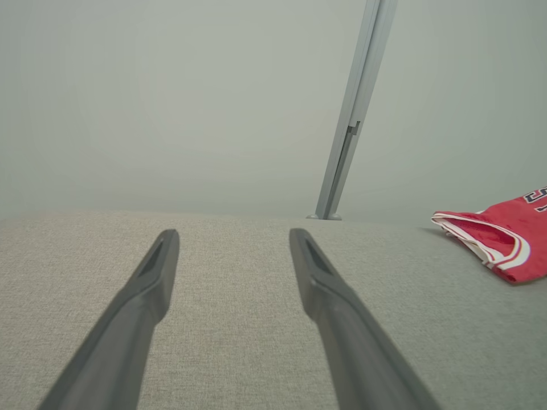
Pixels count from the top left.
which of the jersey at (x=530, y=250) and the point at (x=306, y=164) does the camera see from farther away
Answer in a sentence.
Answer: The point at (x=306, y=164) is deeper.
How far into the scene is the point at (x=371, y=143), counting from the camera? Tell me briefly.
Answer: 0.759m from the camera.
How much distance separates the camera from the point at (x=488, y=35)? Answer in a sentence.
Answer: The camera is 0.683m from the point at (x=488, y=35).
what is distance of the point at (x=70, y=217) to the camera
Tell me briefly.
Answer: Somewhere near 0.398m.
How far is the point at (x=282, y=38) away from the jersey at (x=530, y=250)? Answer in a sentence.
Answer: It's about 0.562m.
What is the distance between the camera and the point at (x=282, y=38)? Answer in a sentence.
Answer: It's 0.596m away.
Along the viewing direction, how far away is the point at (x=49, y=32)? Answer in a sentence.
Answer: The point at (x=49, y=32) sits about 0.483m away.
